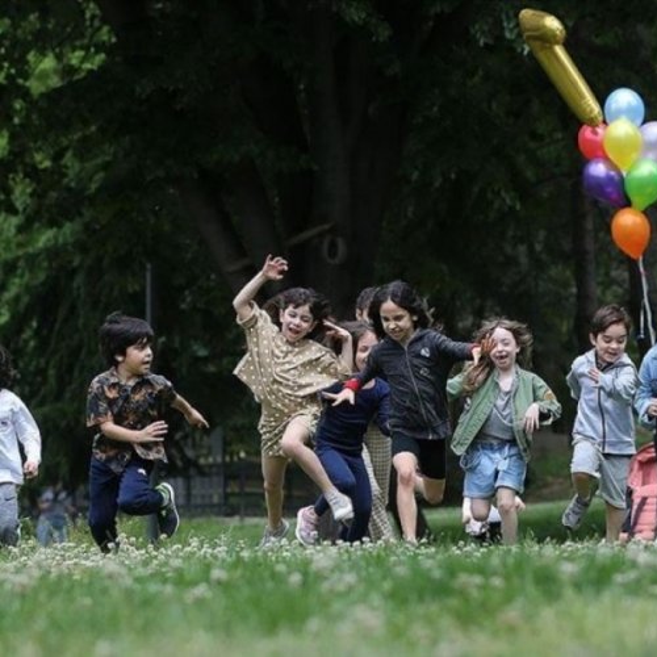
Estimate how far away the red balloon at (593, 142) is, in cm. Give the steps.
Endpoints: (588, 125), (588, 160)
Physical size ≈ 35.7 cm
Size in pixels = 160 - 125 = 35 px
Focal length ≈ 1900 px
Distance from the camera = focal length * physical size / size in pixels = 1900 * 35.7 / 35 = 1938.0 cm
